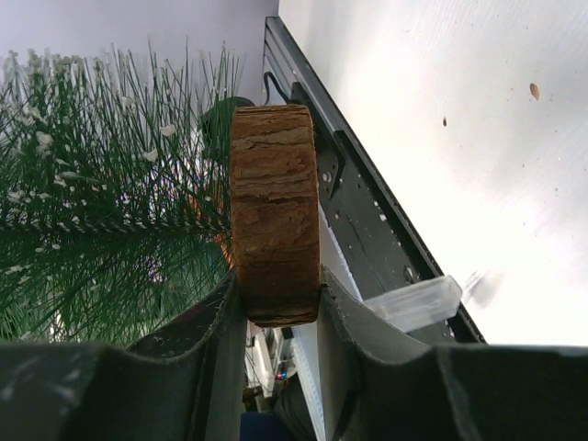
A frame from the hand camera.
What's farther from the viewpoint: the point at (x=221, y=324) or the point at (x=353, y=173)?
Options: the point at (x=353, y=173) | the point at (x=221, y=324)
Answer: the point at (x=353, y=173)
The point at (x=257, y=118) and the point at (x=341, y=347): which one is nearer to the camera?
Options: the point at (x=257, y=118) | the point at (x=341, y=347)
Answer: the point at (x=341, y=347)
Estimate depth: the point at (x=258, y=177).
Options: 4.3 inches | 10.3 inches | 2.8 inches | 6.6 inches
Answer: 4.3 inches
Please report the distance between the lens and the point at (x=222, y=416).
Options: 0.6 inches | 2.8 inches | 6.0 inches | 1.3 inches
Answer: 2.8 inches
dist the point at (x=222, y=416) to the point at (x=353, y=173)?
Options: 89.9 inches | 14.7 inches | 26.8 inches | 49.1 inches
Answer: 14.7 inches
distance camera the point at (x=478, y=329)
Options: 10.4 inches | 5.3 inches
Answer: 10.4 inches
